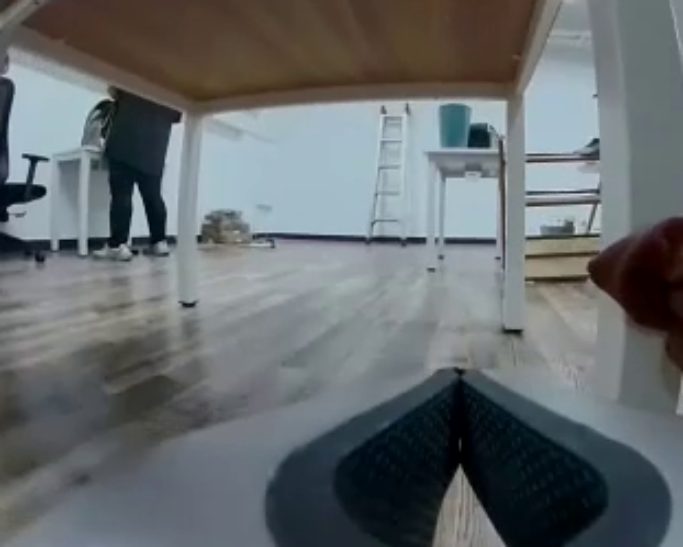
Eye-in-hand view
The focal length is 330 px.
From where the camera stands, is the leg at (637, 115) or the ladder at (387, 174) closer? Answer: The leg
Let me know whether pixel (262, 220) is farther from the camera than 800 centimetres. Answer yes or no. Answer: No
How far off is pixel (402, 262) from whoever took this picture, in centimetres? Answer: Approx. 237.2 centimetres
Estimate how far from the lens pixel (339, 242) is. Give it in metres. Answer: Approx. 4.344 metres
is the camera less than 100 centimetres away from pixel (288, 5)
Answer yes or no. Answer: Yes
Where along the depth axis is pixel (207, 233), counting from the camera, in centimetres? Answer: Approx. 387.8 centimetres
